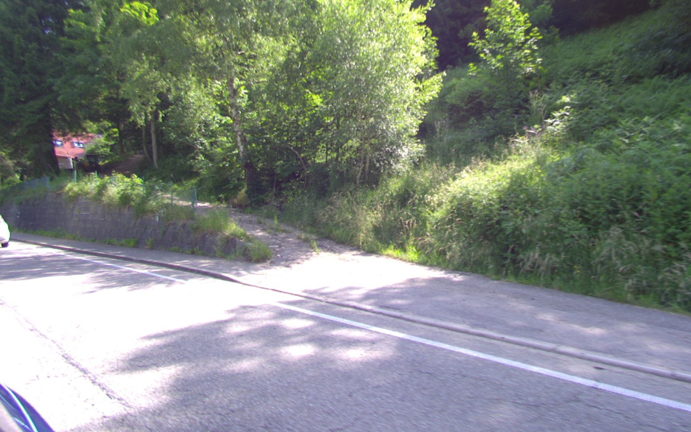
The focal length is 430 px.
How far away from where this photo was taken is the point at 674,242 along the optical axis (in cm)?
632

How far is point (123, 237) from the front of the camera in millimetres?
16977

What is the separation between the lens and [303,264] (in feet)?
33.2

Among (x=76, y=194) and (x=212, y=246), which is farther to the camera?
(x=76, y=194)

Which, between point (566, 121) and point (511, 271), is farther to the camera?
point (566, 121)

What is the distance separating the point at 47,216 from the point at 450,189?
962 inches

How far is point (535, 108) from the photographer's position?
16884 millimetres

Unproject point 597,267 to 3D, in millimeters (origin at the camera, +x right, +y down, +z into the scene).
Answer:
(4285, 853, 7144)

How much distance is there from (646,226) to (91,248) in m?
16.8

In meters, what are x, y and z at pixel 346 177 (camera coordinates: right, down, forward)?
(0.04, -1.37, 15.76)

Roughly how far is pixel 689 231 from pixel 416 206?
22.8ft

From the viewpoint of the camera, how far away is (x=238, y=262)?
10737 mm

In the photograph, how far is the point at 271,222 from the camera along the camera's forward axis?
14836 mm

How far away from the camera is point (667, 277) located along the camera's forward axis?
20.5 ft

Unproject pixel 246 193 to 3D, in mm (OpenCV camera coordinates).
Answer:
(-4618, -1036, 20310)

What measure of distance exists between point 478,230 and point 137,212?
12.7 meters

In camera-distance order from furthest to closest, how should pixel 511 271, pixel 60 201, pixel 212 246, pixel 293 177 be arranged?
1. pixel 60 201
2. pixel 293 177
3. pixel 212 246
4. pixel 511 271

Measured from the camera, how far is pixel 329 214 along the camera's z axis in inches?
557

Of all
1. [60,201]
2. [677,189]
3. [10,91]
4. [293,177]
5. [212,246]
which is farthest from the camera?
[10,91]

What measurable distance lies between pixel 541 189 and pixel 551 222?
1134mm

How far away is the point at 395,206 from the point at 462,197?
2310 mm

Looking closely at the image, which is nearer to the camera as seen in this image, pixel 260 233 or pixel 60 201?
pixel 260 233

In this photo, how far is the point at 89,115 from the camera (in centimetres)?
3449
